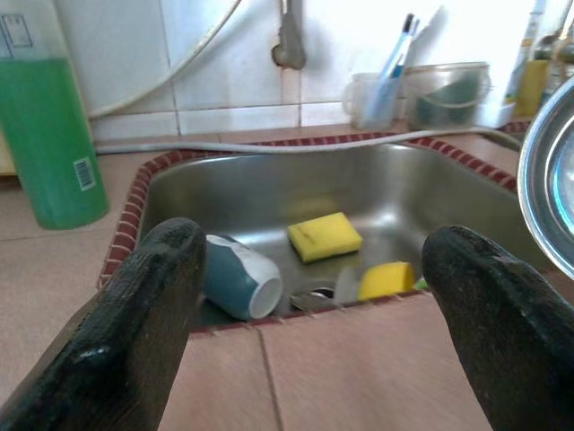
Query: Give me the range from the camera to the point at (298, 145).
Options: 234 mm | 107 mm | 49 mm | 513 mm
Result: 513 mm
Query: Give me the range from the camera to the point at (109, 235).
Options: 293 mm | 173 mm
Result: 293 mm
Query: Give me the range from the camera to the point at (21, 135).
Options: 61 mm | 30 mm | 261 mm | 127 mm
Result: 261 mm
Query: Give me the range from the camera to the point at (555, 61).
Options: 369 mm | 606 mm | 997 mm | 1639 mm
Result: 606 mm
